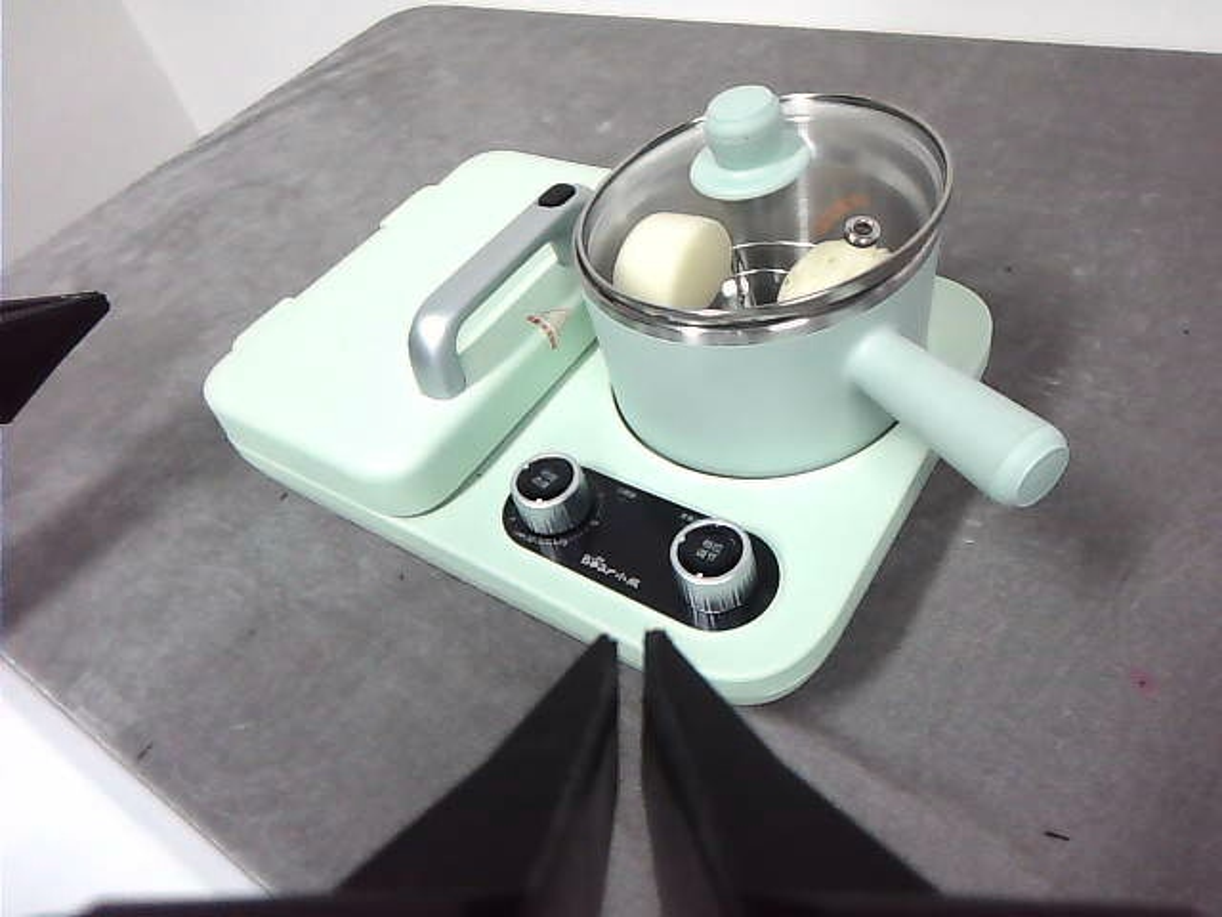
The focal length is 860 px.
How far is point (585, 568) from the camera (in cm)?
36.5
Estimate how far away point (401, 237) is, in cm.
51.1
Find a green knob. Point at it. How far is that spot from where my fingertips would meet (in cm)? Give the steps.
Where the fingertips would meet: at (633, 662), depth ≈ 12.3 cm
Green knob: at (741, 140), depth ≈ 32.7 cm
Forward = object depth - fingertip depth = 32.7 - 12.3 = 20.4 cm
Right of the fingertips ≈ 4.3 cm
Down from the fingertips ≈ -14.9 cm
Total distance = sqrt(forward^2 + right^2 + down^2) = sqrt(20.4^2 + 4.3^2 + (-14.9)^2) = 25.6 cm
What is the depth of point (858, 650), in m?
0.377
